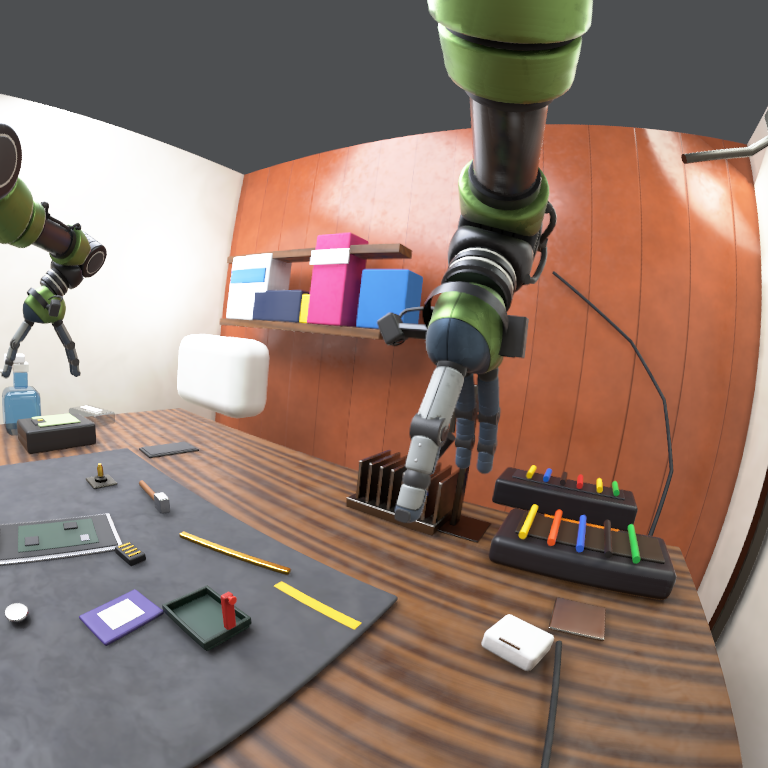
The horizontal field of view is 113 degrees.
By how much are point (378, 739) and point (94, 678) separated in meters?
0.337

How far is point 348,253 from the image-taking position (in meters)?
1.650

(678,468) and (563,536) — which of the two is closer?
(563,536)

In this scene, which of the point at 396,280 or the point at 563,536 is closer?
the point at 563,536

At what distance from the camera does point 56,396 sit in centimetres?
158.6

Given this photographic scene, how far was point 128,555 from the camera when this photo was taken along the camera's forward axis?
0.519 m

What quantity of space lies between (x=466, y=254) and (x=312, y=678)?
50.4cm

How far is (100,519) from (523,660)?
0.793 metres

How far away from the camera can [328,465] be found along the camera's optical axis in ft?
4.140

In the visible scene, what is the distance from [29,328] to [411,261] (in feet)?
5.280

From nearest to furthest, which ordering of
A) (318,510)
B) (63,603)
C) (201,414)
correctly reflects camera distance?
1. (63,603)
2. (318,510)
3. (201,414)

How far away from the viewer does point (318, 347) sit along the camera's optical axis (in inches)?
83.29

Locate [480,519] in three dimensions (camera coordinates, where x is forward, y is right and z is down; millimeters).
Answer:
(950, 250, 351)

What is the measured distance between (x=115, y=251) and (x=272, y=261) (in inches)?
37.73

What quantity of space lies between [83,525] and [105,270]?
177.5 centimetres

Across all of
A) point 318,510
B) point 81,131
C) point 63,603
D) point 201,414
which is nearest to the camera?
point 63,603

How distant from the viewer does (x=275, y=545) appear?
694 millimetres

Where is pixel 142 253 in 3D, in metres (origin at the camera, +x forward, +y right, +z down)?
(1.921, -1.430, -0.773)

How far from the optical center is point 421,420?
0.253 m

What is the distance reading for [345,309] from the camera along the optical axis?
5.628 ft

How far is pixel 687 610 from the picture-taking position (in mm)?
501

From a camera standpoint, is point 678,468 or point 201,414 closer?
point 678,468

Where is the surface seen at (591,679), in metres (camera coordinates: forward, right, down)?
(0.384, 0.292, 0.416)
